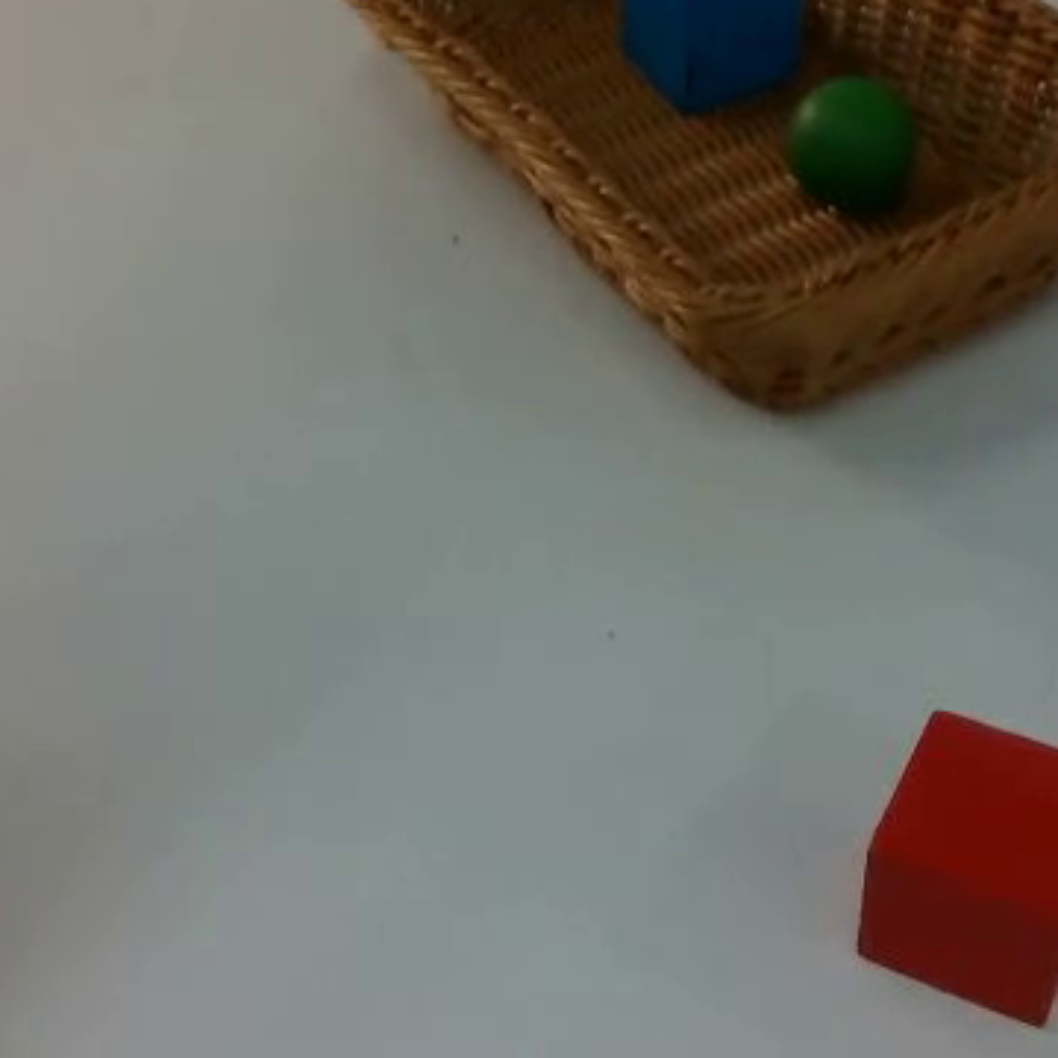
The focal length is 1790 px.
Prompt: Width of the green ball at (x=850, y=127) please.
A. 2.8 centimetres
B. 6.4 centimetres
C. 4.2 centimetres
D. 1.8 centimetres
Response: C

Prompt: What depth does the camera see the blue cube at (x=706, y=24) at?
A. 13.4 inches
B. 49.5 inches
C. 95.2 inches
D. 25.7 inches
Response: D

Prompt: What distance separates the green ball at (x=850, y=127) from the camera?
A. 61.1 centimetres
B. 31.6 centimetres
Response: A

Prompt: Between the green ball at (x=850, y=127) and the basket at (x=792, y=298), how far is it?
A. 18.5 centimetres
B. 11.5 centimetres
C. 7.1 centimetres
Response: B

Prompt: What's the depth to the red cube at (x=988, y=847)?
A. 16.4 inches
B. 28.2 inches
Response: A

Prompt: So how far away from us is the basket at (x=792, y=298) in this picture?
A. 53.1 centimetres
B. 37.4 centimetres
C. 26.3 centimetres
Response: A

